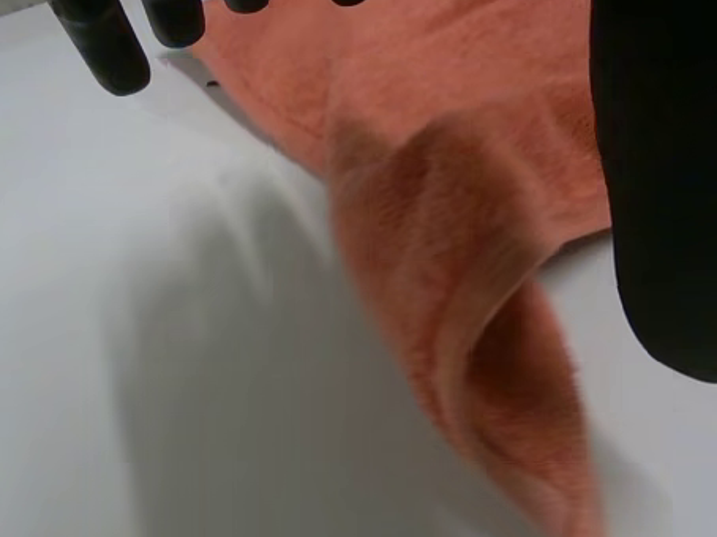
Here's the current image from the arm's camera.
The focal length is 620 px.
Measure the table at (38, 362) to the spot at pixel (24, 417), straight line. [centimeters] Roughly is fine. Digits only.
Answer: 3
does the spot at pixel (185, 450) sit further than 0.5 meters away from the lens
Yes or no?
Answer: no
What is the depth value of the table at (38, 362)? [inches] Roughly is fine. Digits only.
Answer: 12
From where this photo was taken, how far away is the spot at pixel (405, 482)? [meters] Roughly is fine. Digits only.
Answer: 0.24
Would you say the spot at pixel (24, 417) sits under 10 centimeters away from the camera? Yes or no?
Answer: no
